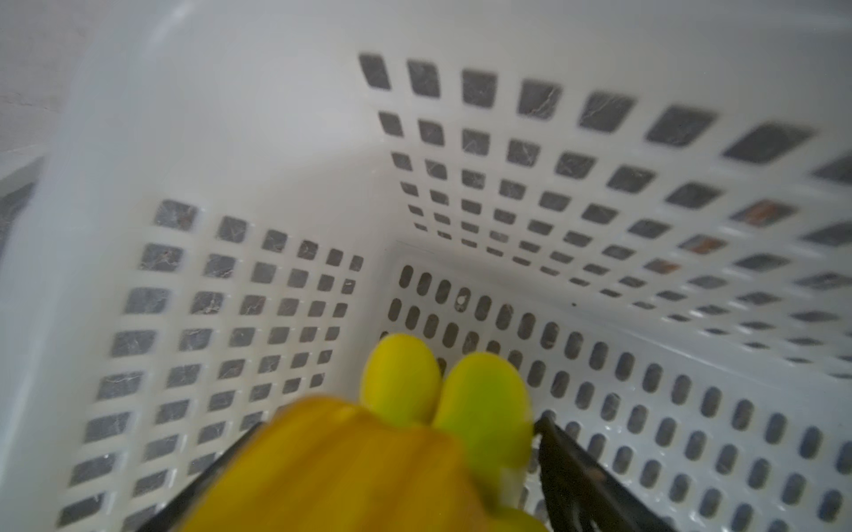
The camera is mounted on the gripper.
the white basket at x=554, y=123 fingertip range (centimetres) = 8.9
